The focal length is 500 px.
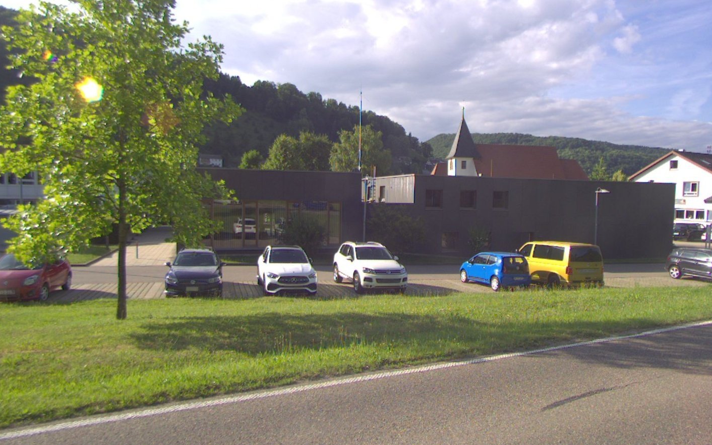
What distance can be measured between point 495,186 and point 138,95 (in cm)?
2833

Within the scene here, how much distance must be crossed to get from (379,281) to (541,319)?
32.4 ft

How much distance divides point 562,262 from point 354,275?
845 cm

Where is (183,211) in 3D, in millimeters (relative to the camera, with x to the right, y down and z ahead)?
(-3151, -201, 9162)

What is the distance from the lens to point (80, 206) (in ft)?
27.8

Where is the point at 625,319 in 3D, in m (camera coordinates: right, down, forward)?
(4.22, 1.46, 7.67)

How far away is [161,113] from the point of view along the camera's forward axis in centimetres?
936

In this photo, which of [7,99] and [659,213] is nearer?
[7,99]

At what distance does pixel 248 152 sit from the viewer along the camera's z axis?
79.5m

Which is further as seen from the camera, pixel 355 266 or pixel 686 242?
pixel 686 242

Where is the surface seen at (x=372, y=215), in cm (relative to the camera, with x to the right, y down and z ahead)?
(99, -39, 2911)

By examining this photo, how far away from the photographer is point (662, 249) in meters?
38.7

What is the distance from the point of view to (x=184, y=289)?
16148mm

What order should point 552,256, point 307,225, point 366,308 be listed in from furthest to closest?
point 307,225
point 552,256
point 366,308

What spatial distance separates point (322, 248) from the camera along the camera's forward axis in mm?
31002

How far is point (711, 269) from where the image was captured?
24.2 m

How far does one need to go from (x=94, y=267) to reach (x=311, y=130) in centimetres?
5824

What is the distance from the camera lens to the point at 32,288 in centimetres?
1498

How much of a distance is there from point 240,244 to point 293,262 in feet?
42.4

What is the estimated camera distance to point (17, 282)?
1476 centimetres

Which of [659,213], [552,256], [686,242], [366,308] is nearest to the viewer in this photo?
[366,308]

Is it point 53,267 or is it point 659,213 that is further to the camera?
point 659,213

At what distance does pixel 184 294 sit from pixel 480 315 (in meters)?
10.0
